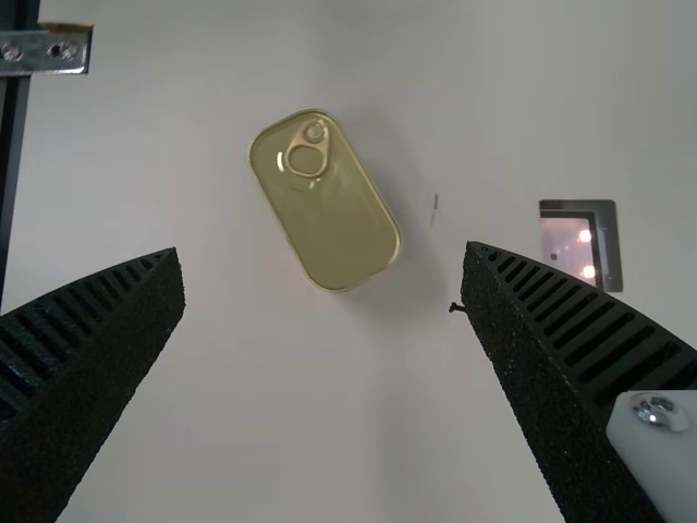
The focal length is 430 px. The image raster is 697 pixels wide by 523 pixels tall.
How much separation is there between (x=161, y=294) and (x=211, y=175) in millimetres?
198

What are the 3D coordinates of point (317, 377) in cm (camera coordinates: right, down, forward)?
(-2.0, 7.4, 27.3)

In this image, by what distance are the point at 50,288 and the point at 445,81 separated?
11.98 inches

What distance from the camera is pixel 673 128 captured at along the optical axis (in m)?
0.297

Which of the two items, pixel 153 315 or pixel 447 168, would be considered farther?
pixel 447 168

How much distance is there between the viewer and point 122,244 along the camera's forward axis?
0.285 m

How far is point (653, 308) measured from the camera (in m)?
0.279

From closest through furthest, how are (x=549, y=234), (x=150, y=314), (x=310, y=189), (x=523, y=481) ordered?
(x=150, y=314), (x=310, y=189), (x=523, y=481), (x=549, y=234)

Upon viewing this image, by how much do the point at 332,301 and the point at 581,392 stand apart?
217mm

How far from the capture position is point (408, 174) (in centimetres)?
29.2

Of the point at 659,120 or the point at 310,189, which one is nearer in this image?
the point at 310,189

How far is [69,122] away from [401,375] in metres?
0.287

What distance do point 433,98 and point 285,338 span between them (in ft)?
0.636

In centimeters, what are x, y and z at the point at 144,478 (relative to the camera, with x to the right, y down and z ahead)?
(-12.8, 13.6, 26.4)

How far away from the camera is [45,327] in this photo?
81 mm

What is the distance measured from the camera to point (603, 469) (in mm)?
61

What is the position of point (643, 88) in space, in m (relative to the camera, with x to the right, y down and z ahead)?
(0.209, -0.123, 0.302)

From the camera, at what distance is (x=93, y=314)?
0.289ft

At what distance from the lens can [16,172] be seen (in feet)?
0.957

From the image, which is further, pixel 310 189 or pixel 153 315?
pixel 310 189

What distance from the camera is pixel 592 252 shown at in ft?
0.936

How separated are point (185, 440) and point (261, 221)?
148mm

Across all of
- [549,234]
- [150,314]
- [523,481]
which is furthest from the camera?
[549,234]
